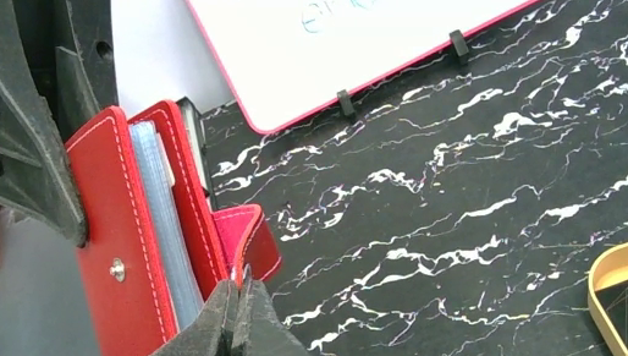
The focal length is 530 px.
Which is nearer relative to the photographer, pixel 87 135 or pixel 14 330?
pixel 87 135

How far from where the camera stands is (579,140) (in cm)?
56.5

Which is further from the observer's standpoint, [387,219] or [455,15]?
[455,15]

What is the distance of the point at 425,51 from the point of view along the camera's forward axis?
68.1 centimetres

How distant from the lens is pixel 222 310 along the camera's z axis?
0.11 meters

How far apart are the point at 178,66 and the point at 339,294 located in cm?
44.6

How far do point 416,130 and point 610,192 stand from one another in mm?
214

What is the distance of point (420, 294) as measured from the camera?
521 millimetres

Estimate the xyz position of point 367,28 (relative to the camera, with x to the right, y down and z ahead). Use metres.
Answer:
(0.063, -0.181, 0.676)

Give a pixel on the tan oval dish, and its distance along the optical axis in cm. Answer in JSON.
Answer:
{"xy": [610, 339], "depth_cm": 41.6}

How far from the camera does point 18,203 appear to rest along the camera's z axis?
0.22 m

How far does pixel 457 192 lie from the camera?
576 millimetres

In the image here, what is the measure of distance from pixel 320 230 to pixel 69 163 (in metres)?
0.43

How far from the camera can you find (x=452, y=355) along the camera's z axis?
18.72 inches

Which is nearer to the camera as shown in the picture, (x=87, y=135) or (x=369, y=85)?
(x=87, y=135)

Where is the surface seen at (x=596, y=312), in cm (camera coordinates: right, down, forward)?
(22.4, 10.7, 43.0)

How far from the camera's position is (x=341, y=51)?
0.68 m

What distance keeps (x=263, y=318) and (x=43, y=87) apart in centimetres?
17.3
